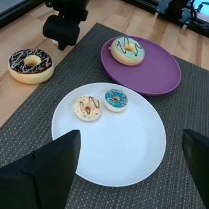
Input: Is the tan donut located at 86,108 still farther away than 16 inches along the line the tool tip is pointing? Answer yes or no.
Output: no
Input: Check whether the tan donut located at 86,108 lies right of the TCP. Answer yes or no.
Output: no
